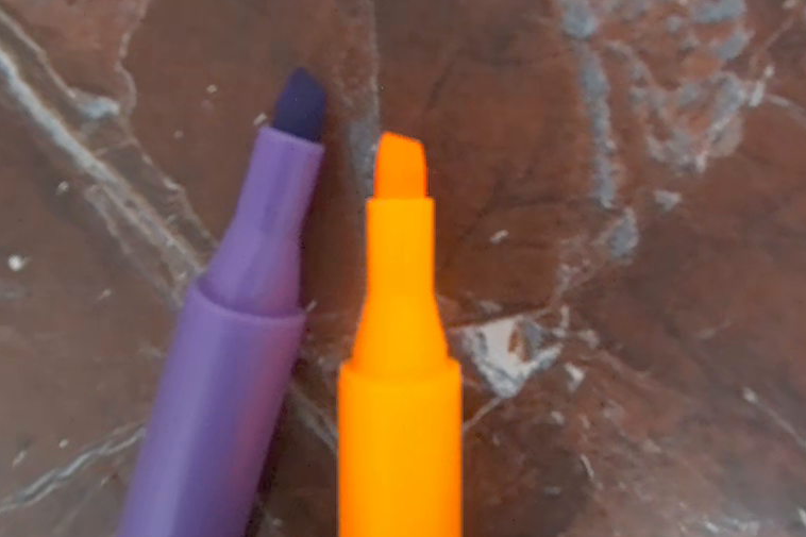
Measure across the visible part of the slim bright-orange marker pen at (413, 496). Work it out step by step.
Physical size ~ 1.4 cm
Endpoints: (339, 496), (460, 496)
Apparent size = 460 - 339 = 121 px
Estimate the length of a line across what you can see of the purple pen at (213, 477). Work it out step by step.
Physical size ~ 1.5 cm
Endpoints: (139, 456), (256, 490)
Apparent size = sqrt((256 - 139)**2 + (490 - 456)**2) = 122 px
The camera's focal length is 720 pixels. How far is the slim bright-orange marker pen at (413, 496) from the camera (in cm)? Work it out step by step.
Depth = focal length * physical size / apparent size = 720 * 1.4 / 121 = 8.3 cm
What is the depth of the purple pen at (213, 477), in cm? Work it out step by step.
Depth = focal length * physical size / apparent size = 720 * 1.5 / 122 = 8.9 cm
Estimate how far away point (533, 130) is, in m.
0.093
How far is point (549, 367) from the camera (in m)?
0.095
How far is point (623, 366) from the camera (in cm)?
9.5
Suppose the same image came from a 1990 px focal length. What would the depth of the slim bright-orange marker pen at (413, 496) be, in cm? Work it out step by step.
Depth = focal length * physical size / apparent size = 1990 * 1.4 / 121 = 23.0 cm
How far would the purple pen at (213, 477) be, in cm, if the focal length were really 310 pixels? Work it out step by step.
Depth = focal length * physical size / apparent size = 310 * 1.5 / 122 = 3.8 cm
